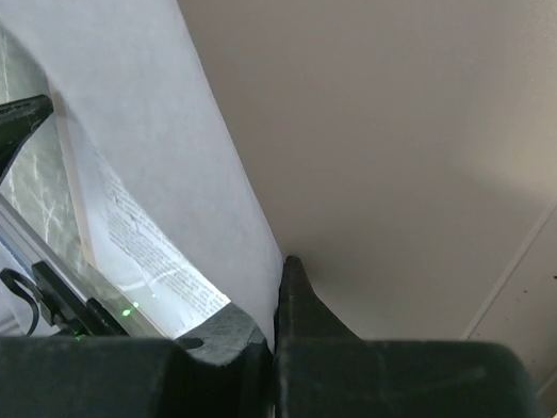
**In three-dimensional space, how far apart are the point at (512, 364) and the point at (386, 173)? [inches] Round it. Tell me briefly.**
Approximately 3 inches.

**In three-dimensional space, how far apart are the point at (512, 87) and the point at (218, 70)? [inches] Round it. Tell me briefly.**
Approximately 4 inches.

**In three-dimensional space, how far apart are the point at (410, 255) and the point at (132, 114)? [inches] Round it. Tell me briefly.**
Approximately 4 inches.

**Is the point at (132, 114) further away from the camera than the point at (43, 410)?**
yes

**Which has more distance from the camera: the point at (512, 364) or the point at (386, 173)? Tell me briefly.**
The point at (386, 173) is farther.

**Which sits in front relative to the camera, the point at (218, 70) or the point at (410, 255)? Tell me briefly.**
Pretty sure it's the point at (410, 255).

